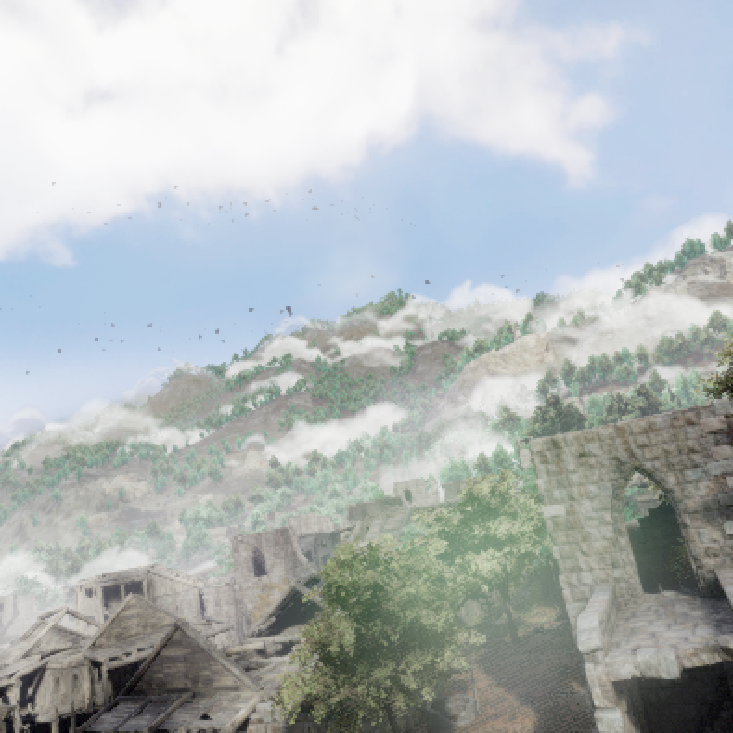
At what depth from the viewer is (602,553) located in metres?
18.2

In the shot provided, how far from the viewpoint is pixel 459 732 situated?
71.3 feet

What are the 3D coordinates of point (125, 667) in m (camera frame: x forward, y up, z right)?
(44.72, -21.97, -17.42)

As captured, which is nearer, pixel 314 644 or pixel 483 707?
pixel 314 644

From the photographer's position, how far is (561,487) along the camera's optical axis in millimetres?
19024

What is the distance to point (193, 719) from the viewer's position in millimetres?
25827

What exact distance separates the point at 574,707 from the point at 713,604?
30.8 ft

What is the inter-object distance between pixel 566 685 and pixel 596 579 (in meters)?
9.08

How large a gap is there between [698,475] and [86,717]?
4241 centimetres

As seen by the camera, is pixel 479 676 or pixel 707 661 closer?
pixel 707 661

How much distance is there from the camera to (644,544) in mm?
22650

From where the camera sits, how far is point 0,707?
116 ft

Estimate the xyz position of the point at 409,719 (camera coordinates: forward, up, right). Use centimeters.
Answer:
(2075, -1207, 152)

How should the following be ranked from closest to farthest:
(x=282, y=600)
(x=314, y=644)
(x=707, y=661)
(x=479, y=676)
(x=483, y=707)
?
(x=707, y=661) → (x=314, y=644) → (x=483, y=707) → (x=479, y=676) → (x=282, y=600)

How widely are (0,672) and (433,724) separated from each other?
37695mm

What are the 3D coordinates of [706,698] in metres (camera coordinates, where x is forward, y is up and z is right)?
(16.58, -9.24, 9.45)

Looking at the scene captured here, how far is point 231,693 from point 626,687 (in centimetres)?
1875

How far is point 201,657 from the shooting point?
2819 centimetres

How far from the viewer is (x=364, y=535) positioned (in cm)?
4950

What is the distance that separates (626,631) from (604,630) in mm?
1578

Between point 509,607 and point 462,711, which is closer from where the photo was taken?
point 462,711

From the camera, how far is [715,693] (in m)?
16.5

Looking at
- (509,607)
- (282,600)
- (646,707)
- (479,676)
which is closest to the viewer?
(646,707)
